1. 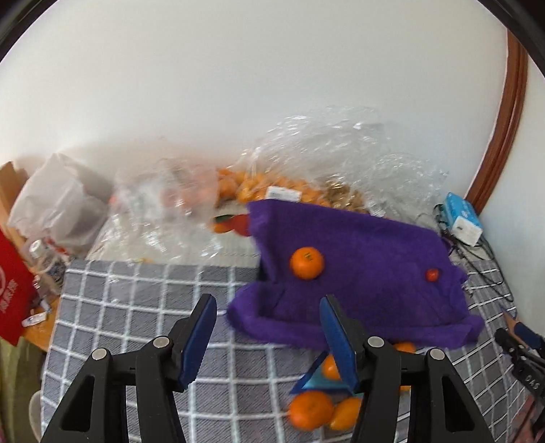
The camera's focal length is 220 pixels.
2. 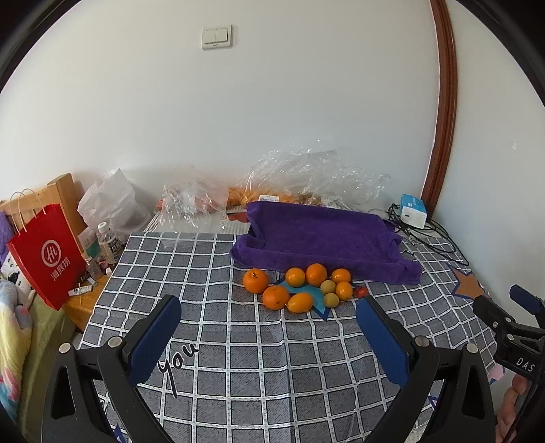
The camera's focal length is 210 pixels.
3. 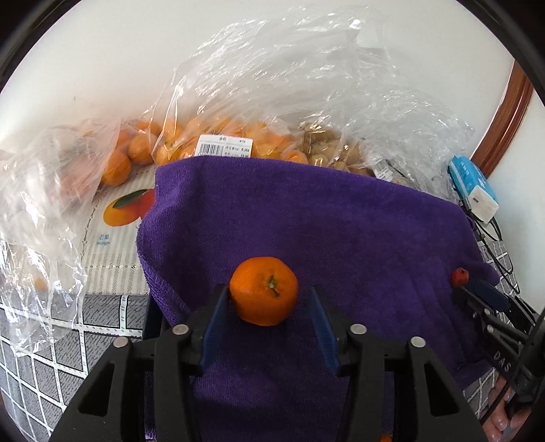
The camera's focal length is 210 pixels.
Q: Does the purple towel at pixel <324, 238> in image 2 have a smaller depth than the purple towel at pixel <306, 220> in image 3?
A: No.
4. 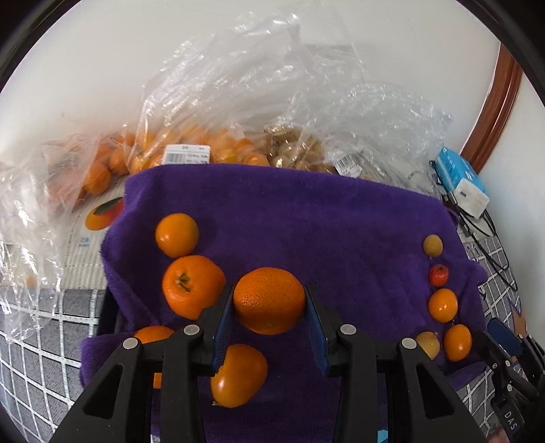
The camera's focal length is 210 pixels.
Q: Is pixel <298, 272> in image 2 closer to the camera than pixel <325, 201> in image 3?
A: No.
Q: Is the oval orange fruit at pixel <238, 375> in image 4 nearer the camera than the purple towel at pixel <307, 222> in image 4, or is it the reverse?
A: The oval orange fruit.
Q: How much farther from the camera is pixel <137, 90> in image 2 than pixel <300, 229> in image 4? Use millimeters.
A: 259 mm.
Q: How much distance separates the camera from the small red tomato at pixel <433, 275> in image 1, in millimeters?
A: 286 mm.
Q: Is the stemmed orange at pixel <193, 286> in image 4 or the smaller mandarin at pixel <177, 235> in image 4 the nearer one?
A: The stemmed orange.
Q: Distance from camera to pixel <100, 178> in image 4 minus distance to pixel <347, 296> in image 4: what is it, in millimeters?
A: 31 mm.
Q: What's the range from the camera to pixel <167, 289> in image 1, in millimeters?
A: 241 mm.
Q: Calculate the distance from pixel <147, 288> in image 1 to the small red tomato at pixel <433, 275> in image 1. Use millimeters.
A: 420 mm.
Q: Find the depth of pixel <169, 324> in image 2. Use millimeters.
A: 89 mm.
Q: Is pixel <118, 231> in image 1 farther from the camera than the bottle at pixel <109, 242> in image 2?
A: No.
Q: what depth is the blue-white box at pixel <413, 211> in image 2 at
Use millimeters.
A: 537 mm.
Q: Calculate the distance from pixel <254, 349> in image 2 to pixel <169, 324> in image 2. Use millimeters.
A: 196 mm.
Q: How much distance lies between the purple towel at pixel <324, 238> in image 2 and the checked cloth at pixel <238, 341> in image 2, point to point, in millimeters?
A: 299 mm.
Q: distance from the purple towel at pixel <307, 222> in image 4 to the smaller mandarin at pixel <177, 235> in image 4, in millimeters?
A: 113 mm.
